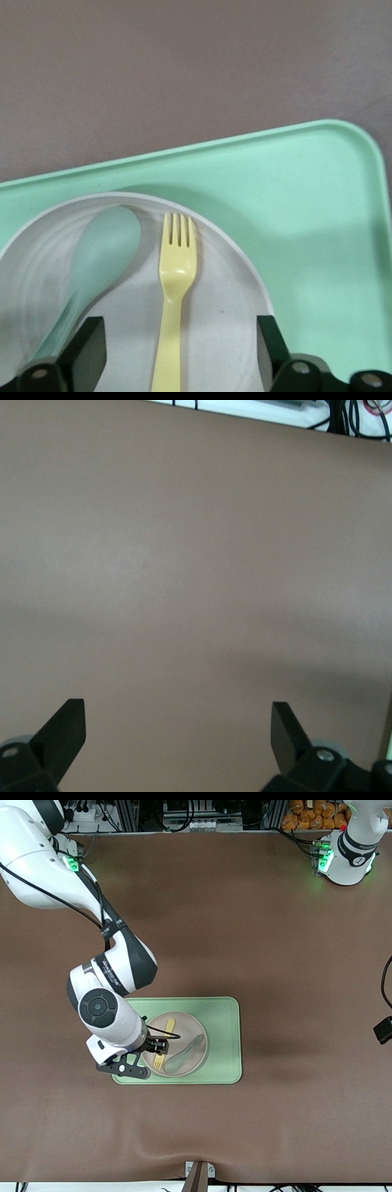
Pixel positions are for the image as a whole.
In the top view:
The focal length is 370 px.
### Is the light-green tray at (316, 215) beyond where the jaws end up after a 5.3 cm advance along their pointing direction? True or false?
true

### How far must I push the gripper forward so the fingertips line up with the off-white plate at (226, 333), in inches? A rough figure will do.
3 in

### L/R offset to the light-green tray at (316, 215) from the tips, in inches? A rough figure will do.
3 in to the right

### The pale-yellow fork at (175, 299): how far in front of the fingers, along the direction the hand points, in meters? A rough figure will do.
0.08 m

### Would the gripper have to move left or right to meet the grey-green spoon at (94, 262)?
left

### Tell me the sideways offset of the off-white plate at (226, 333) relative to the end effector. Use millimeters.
27 mm to the right

